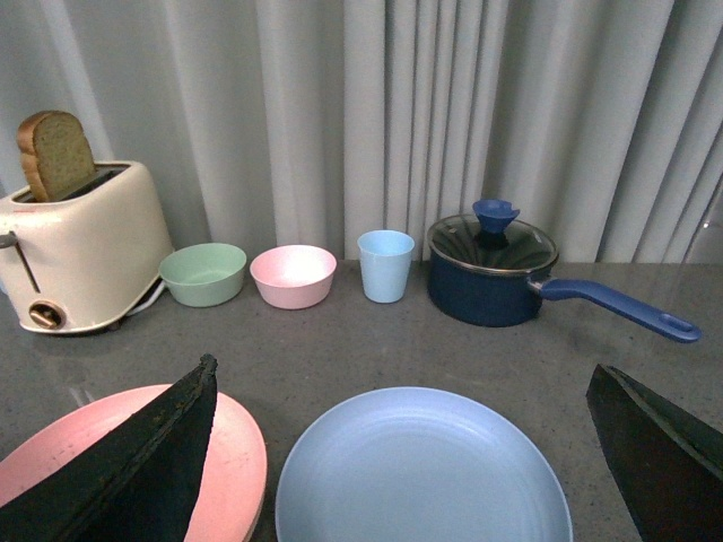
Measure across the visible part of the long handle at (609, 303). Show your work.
Actual size ≈ 17.2 cm
Edges: (536, 280), (699, 332)
Size in pixels = √((699 - 536)² + (332 - 280)²) = 171 px
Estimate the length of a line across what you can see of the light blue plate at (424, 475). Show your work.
Actual size ≈ 21.3 cm
Edges: (285, 464), (548, 464)
Size in pixels = 548 - 285 = 263 px
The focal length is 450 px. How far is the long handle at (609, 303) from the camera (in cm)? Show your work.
Distance = focal length × actual size / size in pixels = 450 × 17.2 / 171 = 45.3 cm
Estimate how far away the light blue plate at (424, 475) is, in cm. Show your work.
Distance = focal length × actual size / size in pixels = 450 × 21.3 / 263 = 36.4 cm
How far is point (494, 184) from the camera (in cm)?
69.0
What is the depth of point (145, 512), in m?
0.073
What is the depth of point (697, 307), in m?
0.615
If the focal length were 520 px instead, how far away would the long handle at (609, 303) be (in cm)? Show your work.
Distance = focal length × actual size / size in pixels = 520 × 17.2 / 171 = 52.3 cm
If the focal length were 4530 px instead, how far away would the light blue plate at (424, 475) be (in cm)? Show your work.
Distance = focal length × actual size / size in pixels = 4530 × 21.3 / 263 = 366.9 cm
